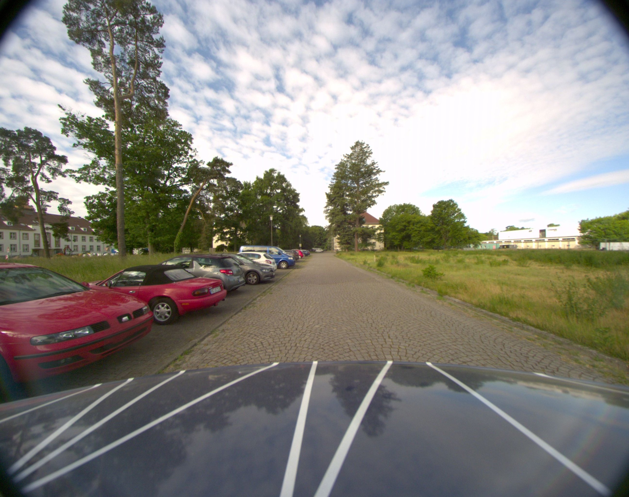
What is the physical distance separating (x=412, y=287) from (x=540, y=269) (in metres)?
11.1

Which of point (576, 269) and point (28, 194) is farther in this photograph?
point (28, 194)

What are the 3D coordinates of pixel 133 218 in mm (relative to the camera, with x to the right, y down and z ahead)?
(-30842, -5558, 37300)

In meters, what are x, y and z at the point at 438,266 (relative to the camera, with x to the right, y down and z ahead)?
(9.51, 1.23, 17.14)

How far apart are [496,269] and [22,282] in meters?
19.4

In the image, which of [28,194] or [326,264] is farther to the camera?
[28,194]

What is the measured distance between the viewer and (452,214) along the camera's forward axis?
4513 centimetres

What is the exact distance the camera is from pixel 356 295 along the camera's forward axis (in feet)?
25.5

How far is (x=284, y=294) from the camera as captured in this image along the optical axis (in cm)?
854

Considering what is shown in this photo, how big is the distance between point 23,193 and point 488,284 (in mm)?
60838

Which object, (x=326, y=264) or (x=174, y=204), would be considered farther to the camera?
(x=174, y=204)

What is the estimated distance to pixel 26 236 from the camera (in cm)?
7221

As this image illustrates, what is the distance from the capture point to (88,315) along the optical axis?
311cm

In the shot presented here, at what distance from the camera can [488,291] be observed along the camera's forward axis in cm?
785

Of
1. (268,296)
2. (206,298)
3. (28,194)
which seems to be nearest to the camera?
(206,298)

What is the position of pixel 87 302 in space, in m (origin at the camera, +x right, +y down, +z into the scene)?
(-3.68, 0.82, 3.56)

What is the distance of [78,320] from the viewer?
9.64 ft

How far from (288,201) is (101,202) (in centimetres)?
4735

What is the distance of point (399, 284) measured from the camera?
34.2 ft

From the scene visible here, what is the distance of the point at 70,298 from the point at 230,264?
441 centimetres

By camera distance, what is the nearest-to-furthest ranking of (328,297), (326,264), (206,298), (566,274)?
(206,298) < (328,297) < (566,274) < (326,264)

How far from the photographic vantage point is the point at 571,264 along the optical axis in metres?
14.8

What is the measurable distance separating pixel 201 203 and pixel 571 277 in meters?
48.3
